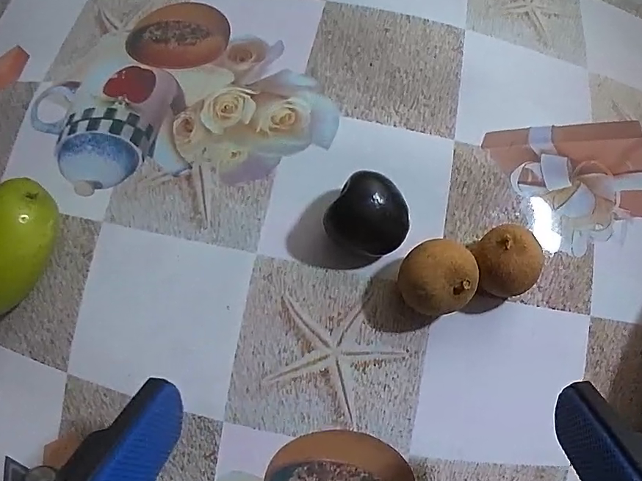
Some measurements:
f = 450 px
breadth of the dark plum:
2.7 cm
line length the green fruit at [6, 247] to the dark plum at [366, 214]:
13.0 cm
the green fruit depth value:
12.3 cm
